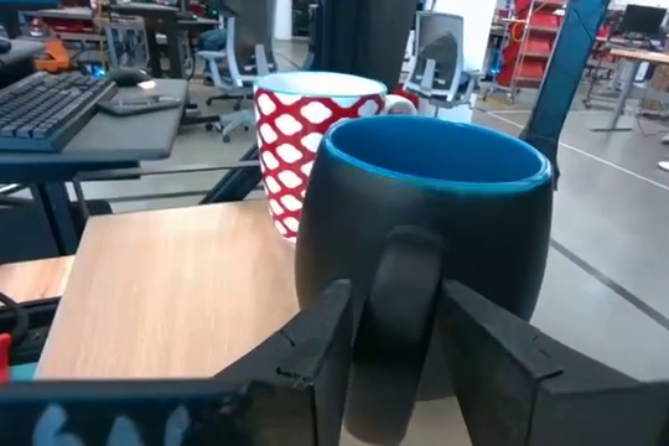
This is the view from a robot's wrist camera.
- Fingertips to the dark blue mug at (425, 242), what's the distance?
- 17 millimetres
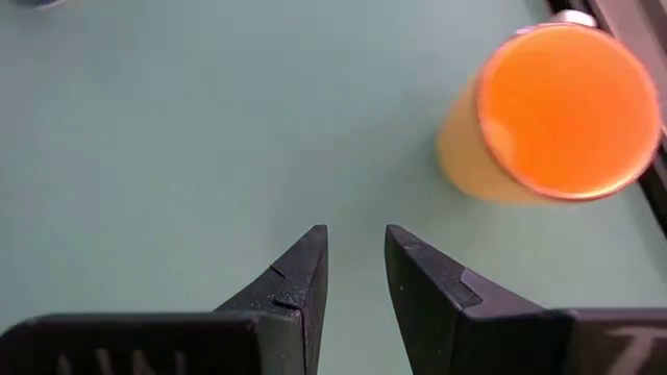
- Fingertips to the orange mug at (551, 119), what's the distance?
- 147 millimetres
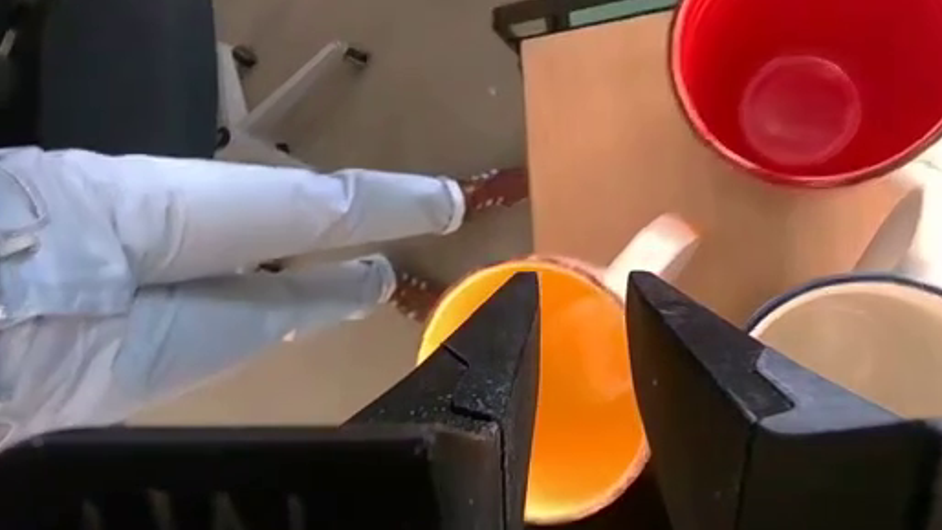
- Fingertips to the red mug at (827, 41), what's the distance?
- 193 millimetres
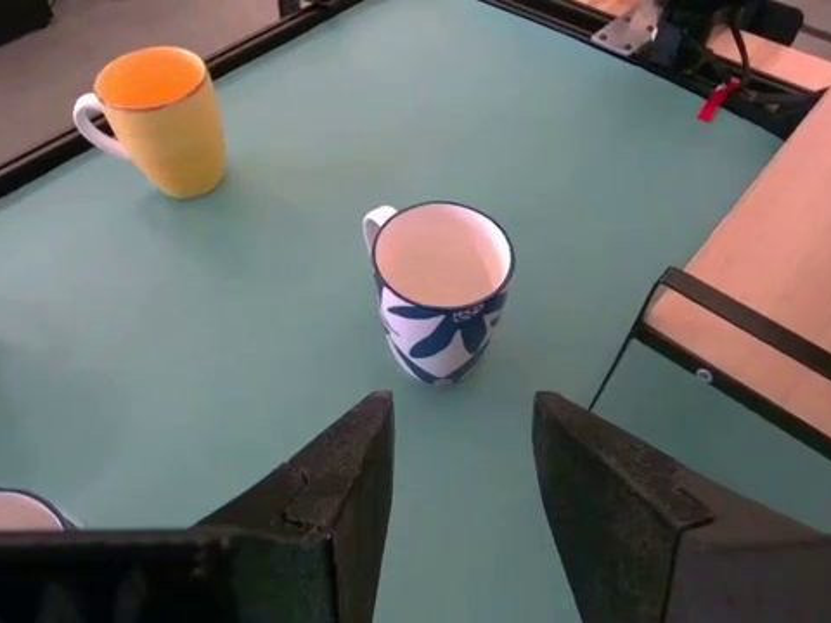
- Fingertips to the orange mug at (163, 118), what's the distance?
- 412 millimetres
